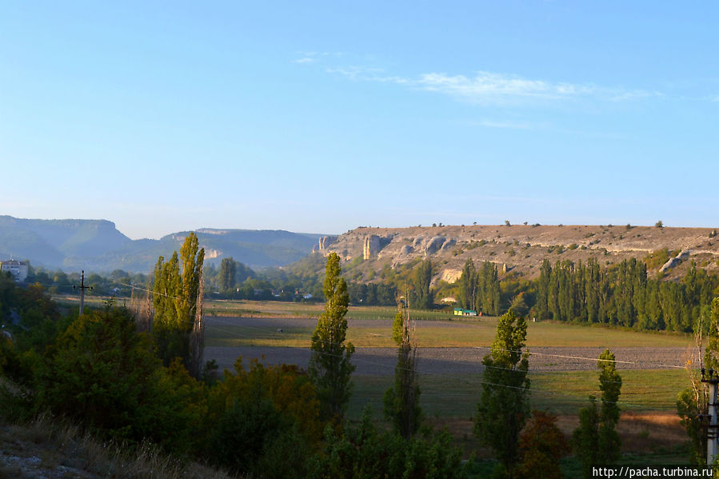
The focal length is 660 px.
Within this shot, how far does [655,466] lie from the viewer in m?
28.3

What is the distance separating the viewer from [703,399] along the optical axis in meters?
24.1

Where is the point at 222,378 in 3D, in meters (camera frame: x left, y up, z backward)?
(9.42, -9.59, -45.62)

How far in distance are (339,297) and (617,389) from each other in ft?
47.0

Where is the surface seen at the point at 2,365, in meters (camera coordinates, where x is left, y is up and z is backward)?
(11.05, -3.91, -20.52)

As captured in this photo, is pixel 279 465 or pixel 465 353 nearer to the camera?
pixel 279 465

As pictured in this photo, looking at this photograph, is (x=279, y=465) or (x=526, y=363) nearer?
(x=279, y=465)

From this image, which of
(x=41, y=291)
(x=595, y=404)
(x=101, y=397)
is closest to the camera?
(x=101, y=397)

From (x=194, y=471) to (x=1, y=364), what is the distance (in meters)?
9.92

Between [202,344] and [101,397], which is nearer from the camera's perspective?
[101,397]

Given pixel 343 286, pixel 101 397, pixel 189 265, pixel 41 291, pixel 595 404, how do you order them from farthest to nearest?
pixel 41 291
pixel 189 265
pixel 343 286
pixel 595 404
pixel 101 397

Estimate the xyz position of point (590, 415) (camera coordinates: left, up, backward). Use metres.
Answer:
(-9.35, -7.12, -26.80)

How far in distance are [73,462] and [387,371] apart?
4998cm

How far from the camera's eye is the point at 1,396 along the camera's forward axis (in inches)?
591

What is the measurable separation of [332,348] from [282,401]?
9.32m

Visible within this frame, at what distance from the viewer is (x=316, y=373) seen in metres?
32.4

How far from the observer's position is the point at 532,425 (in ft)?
111

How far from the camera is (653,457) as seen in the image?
30641 millimetres

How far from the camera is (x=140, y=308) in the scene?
44.8 meters

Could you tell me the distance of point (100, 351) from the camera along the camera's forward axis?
50.0 feet

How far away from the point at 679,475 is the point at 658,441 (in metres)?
9.70

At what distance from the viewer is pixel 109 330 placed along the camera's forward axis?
15469mm

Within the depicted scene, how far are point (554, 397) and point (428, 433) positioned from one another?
24.6 meters
